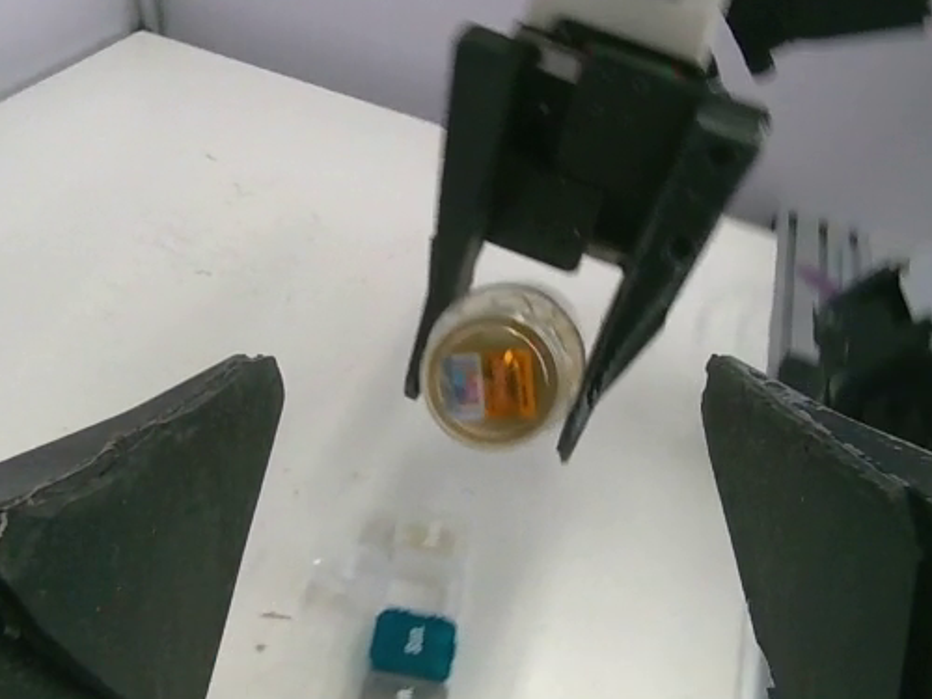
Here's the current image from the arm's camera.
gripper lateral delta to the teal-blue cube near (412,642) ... Left 0.03 metres
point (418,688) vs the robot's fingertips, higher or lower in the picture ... Lower
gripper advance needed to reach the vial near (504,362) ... 0.03 metres
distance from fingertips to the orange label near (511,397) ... 0.05 metres
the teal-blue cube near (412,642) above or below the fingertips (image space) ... Below
